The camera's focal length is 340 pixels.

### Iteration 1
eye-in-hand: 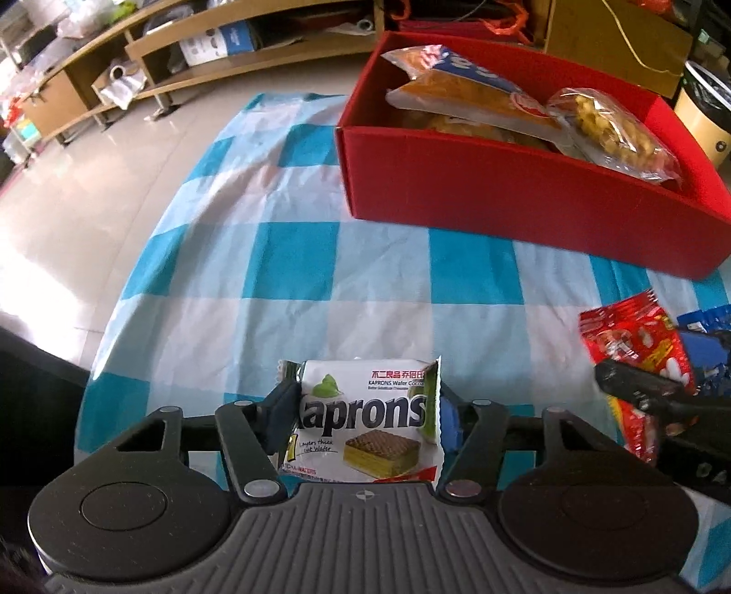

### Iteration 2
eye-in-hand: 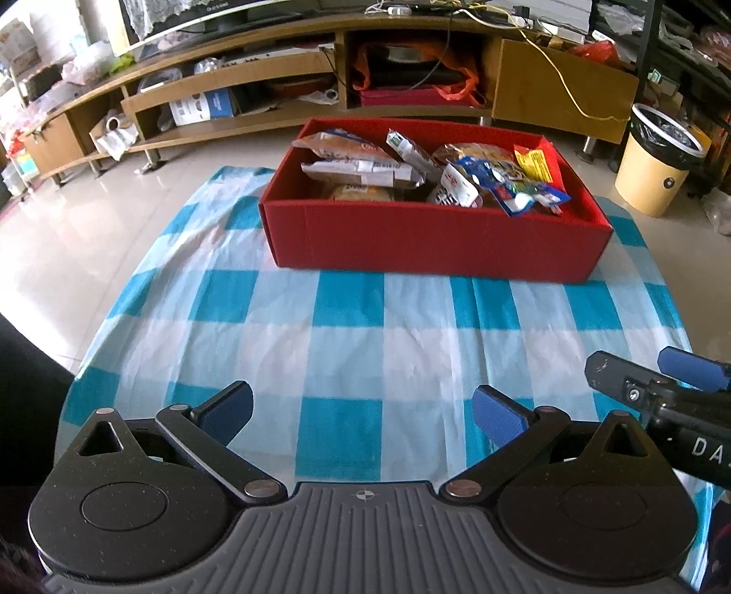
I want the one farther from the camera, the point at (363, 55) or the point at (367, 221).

The point at (363, 55)

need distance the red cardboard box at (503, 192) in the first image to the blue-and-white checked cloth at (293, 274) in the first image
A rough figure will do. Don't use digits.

Thirteen centimetres

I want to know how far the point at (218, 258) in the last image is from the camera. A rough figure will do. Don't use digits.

Thirty centimetres

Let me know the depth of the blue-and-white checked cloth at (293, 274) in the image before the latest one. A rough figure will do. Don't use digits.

Twenty centimetres

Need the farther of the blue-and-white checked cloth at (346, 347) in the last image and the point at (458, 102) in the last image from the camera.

The point at (458, 102) in the last image

